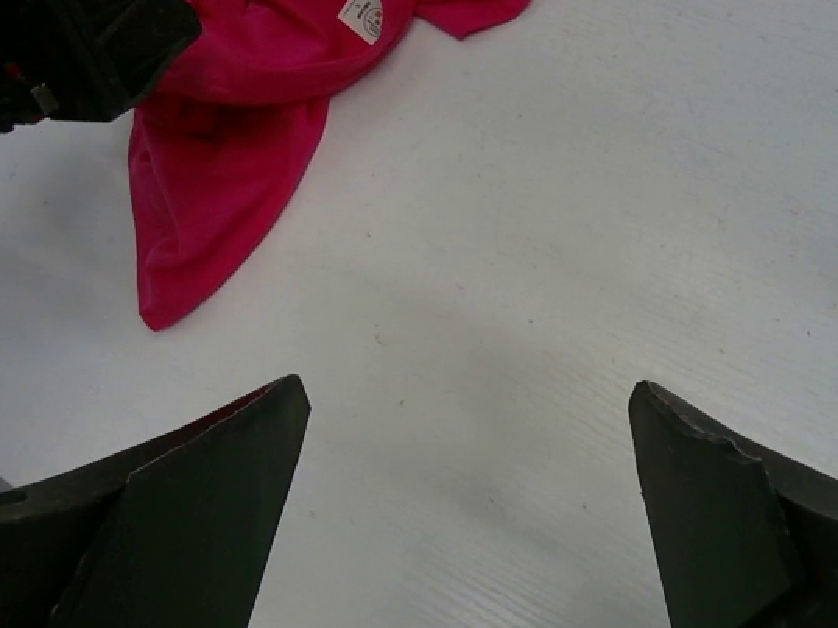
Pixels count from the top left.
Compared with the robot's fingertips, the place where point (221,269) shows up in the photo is higher.
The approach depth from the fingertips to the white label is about 274 mm.
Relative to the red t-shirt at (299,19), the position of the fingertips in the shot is lower.
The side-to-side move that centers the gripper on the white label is 69 mm left.
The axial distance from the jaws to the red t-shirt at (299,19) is 254 mm.
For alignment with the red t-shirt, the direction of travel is left.
